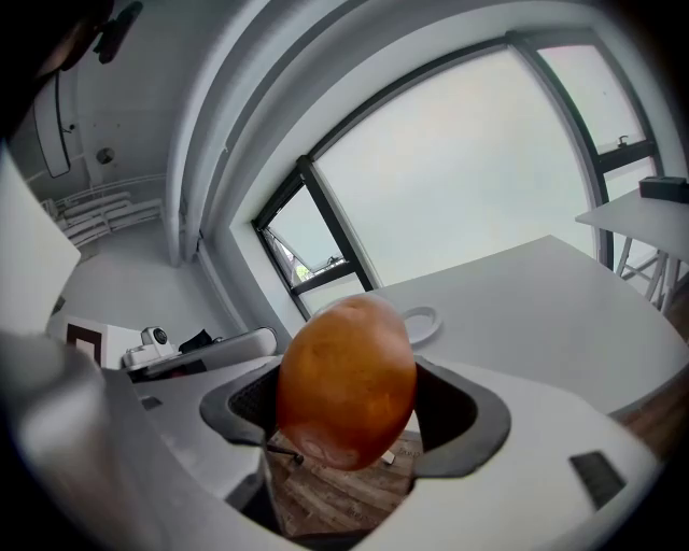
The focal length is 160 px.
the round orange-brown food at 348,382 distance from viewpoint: 0.2 feet.
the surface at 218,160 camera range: 2.6 feet.
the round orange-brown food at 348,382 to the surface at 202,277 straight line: 8.5 feet.
